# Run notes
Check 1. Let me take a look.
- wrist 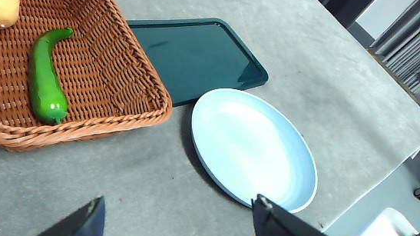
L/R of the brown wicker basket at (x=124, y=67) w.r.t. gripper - left
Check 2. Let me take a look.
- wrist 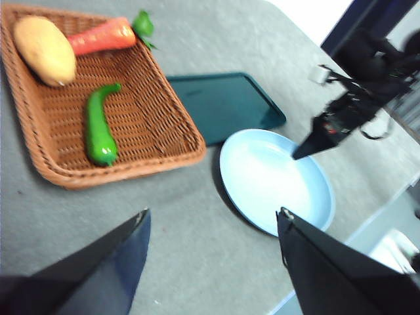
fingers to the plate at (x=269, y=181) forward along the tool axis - 0.336 meters
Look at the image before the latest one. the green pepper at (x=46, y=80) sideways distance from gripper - left by 0.133 meters
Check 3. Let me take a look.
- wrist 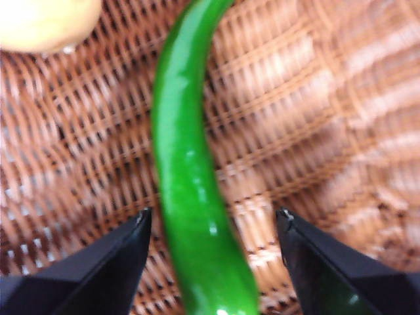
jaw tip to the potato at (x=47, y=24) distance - 0.099 meters
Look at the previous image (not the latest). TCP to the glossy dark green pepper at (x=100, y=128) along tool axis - 0.229 meters
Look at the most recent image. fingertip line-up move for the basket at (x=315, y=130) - right by 0.047 meters / up by 0.034 meters
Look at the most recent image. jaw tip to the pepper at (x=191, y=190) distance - 0.025 meters
